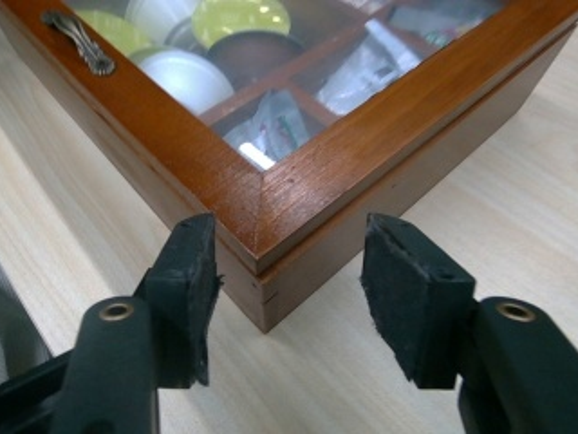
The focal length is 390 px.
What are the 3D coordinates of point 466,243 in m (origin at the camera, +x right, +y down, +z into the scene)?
(0.080, 0.012, 0.184)

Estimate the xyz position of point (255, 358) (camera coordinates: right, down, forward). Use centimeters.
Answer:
(-1.3, 5.5, 15.2)

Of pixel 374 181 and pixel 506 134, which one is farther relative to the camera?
pixel 506 134

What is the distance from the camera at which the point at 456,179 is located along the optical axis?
20.4 cm

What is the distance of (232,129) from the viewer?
0.154 metres

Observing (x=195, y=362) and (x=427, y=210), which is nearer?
(x=195, y=362)

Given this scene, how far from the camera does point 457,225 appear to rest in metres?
0.190

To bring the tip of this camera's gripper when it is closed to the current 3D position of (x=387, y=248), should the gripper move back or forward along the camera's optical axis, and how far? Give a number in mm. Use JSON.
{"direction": "back", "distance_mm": 26}

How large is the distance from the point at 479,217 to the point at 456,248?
23 mm

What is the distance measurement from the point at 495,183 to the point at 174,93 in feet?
0.529

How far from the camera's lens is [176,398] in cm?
14.2

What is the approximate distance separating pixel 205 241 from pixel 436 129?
10.2cm

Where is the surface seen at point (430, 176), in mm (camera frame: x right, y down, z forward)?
(63, -18, 182)

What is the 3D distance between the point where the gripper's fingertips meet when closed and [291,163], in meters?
0.028

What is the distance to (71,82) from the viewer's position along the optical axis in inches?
6.08

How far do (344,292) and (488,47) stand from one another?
11.4cm

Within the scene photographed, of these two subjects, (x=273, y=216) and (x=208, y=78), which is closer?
(x=273, y=216)

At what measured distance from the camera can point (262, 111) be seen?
6.38 inches

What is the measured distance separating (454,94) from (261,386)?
0.422 ft

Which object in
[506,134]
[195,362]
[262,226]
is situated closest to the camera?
[195,362]

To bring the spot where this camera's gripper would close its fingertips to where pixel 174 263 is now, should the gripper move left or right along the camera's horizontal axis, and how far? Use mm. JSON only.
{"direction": "left", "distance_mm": 21}

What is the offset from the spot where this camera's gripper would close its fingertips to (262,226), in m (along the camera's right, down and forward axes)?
(-0.007, -0.004, 0.002)

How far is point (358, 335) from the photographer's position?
15.9cm

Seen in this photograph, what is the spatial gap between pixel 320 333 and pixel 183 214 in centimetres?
7.2

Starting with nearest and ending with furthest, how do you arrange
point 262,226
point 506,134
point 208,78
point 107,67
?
1. point 262,226
2. point 107,67
3. point 208,78
4. point 506,134

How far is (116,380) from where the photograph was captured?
50mm

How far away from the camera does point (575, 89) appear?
0.247 metres
